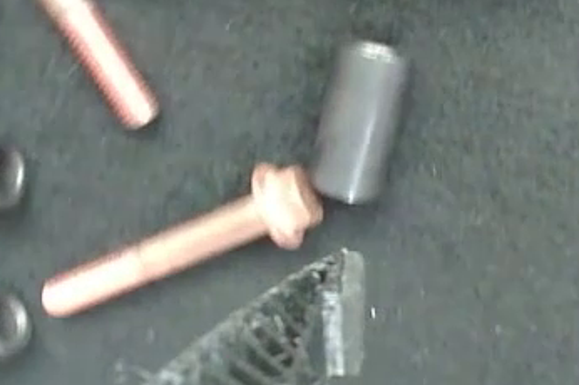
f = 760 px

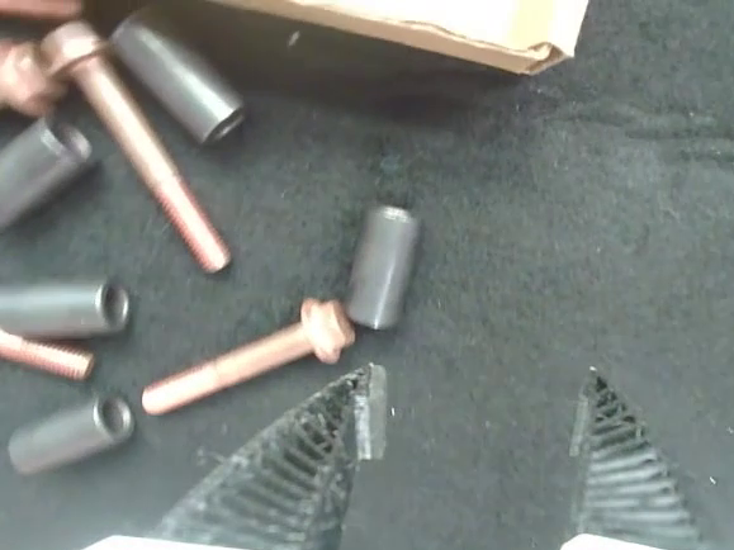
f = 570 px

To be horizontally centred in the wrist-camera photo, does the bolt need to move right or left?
Right

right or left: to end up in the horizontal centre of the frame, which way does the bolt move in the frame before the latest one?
Right

